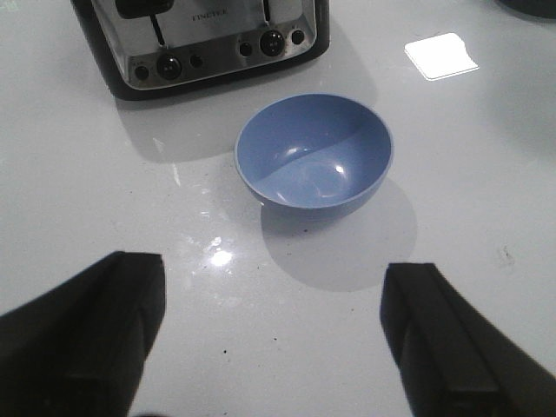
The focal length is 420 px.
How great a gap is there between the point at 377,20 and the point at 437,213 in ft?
1.03

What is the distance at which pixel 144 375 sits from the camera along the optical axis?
12.34 inches

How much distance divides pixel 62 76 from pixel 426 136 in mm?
458

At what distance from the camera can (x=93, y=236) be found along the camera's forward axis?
15.55 inches

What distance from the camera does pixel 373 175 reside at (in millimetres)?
369

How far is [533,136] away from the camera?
16.45 inches

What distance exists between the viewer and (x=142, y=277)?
99 mm

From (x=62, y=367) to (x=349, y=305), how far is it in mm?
280

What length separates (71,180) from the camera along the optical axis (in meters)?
0.44

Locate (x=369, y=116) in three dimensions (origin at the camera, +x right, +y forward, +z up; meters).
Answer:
(0.082, 0.384, 0.065)

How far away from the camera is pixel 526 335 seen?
12.03 inches

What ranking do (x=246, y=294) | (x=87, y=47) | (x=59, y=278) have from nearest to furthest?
(x=246, y=294) < (x=59, y=278) < (x=87, y=47)

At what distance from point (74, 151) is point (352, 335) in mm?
350

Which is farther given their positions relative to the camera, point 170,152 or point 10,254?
point 170,152

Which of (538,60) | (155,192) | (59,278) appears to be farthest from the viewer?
(538,60)

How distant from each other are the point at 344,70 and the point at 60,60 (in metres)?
0.38

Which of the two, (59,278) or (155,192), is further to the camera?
(155,192)

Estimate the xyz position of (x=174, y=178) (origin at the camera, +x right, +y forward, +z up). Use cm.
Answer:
(-10.6, 43.1, 1.1)

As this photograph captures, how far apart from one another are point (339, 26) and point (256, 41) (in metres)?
0.15

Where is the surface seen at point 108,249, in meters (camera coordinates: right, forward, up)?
(-0.153, 0.385, -0.054)

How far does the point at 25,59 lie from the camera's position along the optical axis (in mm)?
594

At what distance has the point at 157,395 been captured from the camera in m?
0.30

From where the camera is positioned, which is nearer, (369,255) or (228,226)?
(369,255)
